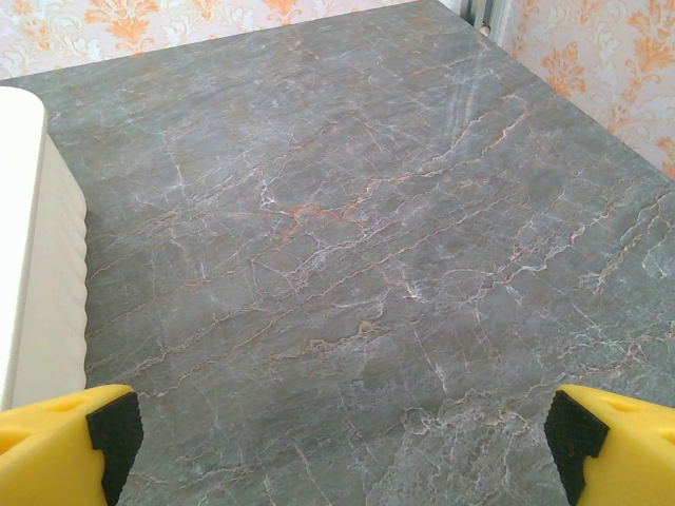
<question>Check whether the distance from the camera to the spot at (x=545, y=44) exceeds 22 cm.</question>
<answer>yes</answer>
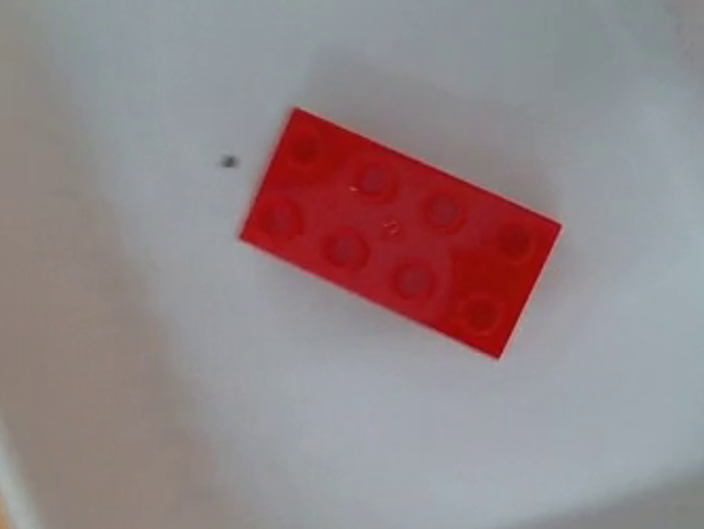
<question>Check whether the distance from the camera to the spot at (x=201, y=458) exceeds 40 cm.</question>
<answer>no</answer>
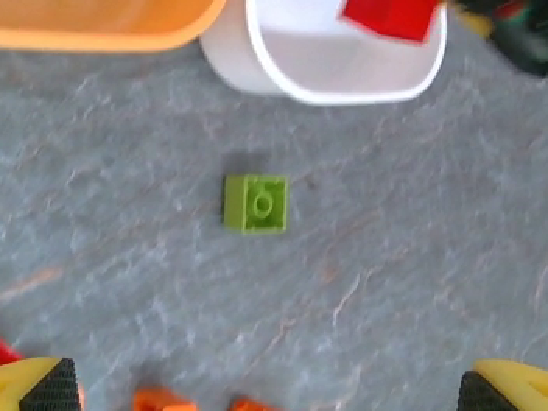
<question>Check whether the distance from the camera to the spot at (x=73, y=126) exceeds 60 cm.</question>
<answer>no</answer>
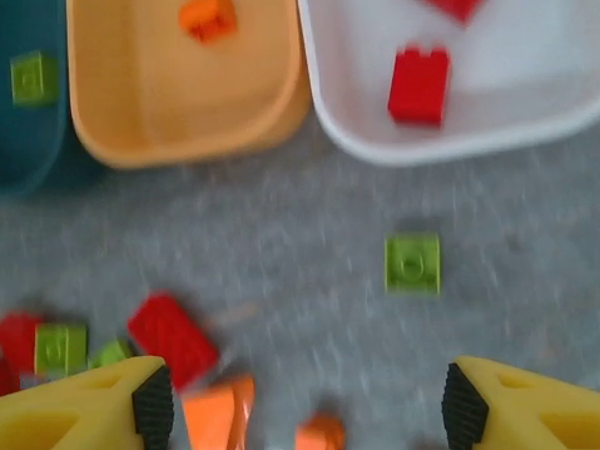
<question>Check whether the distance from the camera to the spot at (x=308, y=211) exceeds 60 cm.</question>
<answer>no</answer>
